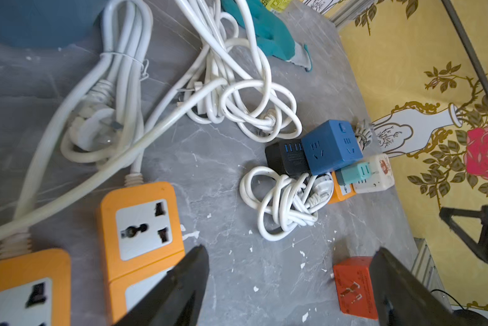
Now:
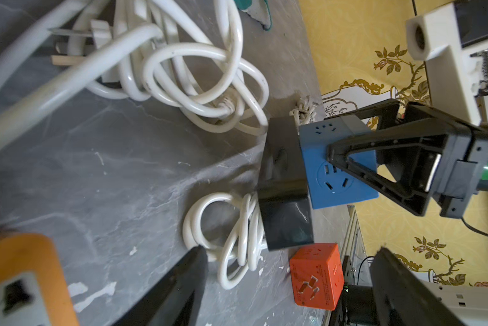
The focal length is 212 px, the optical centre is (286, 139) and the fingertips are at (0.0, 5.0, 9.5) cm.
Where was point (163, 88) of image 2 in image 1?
[231, 110]
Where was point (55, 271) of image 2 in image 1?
[174, 204]
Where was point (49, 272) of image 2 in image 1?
[172, 203]
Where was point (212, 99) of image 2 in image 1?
[259, 113]
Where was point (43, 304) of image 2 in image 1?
[168, 218]
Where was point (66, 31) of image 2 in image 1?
[183, 89]
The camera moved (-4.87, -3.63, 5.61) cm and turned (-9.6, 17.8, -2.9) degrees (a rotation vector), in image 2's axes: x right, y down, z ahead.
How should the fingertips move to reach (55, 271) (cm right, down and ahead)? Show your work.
Same point in image 1: (174, 204)
Lens distortion: small
Corrected for the turn = (174, 204) rotated by (9.6, -17.8, 2.9) degrees = (73, 169)
Disparity in y = 169 − 271 = -102 px
Pixels from centre = 169 − 139 = 30 px
Depth = (focal length × move down − pixels from centre × move ahead) / disparity = (212 × (-3.63) − 30 × 5.61) / (-102) = (-769.56 − 168.3) / (-102) = -937.86 / (-102) = 9.2 cm
Right of the camera ≈ -10.1 cm
Down from the camera ≈ 5.4 cm
Offset = (right, down, depth) − fingertips = (-10.1, 5.4, 9.2) − (0.0, 5.0, 9.5) = (-10.1, 0.4, -0.3) cm
Would closing now pinch that exact spot? no
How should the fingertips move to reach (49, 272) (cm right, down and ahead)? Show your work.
Same point in image 1: (172, 203)
Lens distortion: small
Corrected for the turn = (172, 203) rotated by (9.6, -17.8, 2.9) degrees = (70, 168)
Disparity in y = 168 − 272 = -104 px
Pixels from centre = 168 − 139 = 29 px
Depth = (focal length × move down − pixels from centre × move ahead) / disparity = (212 × (-3.63) − 29 × 5.61) / (-104) = (-769.56 − 162.69) / (-104) = -932.25 / (-104) = 9.0 cm
Right of the camera ≈ -10.1 cm
Down from the camera ≈ 5.3 cm
Offset = (right, down, depth) − fingertips = (-10.1, 5.3, 9.0) − (0.0, 5.0, 9.5) = (-10.1, 0.3, -0.5) cm
Would closing now pinch that exact spot? no
